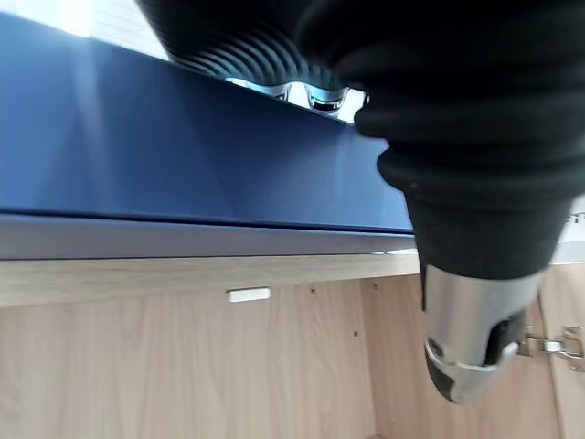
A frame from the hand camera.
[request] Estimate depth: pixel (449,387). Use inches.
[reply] The camera is 3.5in from pixel (449,387).
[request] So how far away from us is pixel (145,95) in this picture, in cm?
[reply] It's 6.5cm away.
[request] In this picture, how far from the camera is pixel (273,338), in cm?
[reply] Estimated at 36.0cm.
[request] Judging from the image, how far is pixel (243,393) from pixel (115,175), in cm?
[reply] Looks like 33.5cm.
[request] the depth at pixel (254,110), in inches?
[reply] Roughly 3.2in.
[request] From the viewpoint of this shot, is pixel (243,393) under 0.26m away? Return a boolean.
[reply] False
